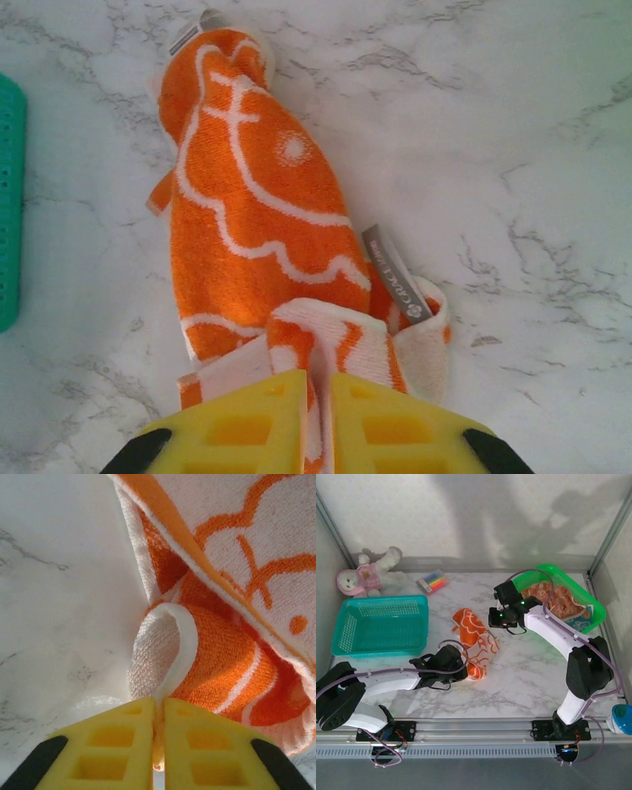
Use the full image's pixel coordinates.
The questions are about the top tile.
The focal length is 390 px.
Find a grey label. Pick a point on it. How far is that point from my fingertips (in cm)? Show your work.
Where the fingertips would meet: at (317, 390), depth ≈ 9.3 cm
Grey label: at (395, 277), depth ≈ 20.3 cm
Forward = object depth - fingertip depth = 20.3 - 9.3 = 11.0 cm
Right of the fingertips ≈ 4.2 cm
Down from the fingertips ≈ -1.6 cm
Distance = √(forward² + right² + down²) = √(11.0² + 4.2² + (-1.6)²) = 11.9 cm
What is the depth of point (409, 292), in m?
0.203
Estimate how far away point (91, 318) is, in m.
0.284
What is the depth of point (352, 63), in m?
0.223
